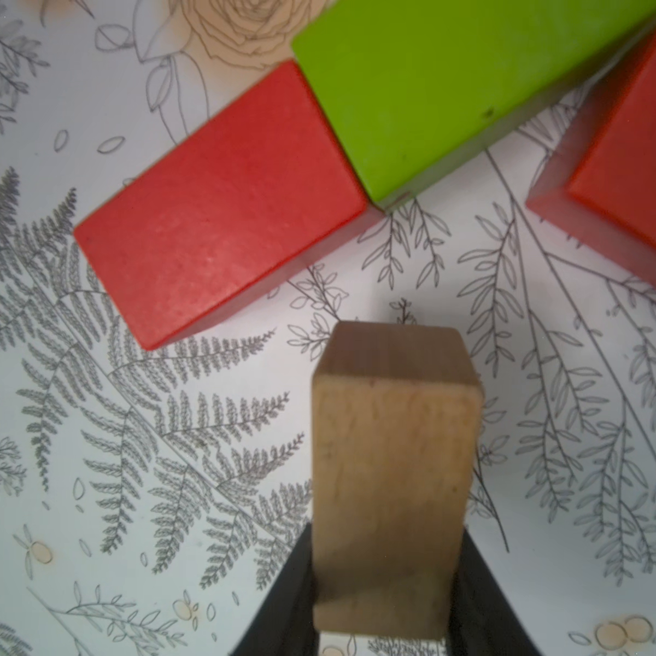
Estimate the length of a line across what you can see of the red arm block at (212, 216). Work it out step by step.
Physical size ≈ 5.8 cm
Edge pixels: (104, 286), (335, 139)
Apparent size = sqrt((335 - 104)^2 + (286 - 139)^2) = 274 px
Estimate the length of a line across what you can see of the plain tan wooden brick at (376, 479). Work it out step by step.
Physical size ≈ 2.9 cm
Edge pixels: (312, 475), (469, 485)
Apparent size = sqrt((469 - 312)^2 + (485 - 475)^2) = 157 px
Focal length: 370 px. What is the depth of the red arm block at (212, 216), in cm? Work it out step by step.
Distance from the camera = focal length * physical size / apparent size = 370 * 5.8 / 274 = 7.8 cm
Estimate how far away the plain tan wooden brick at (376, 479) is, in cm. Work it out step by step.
Distance from the camera = focal length * physical size / apparent size = 370 * 2.9 / 157 = 6.8 cm
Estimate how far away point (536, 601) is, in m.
0.114
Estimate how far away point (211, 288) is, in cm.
7.7
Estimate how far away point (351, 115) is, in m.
0.067
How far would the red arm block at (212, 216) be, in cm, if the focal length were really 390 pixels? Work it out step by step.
Distance from the camera = focal length * physical size / apparent size = 390 * 5.8 / 274 = 8.3 cm
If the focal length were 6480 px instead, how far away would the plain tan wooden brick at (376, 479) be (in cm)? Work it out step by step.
Distance from the camera = focal length * physical size / apparent size = 6480 * 2.9 / 157 = 119.7 cm
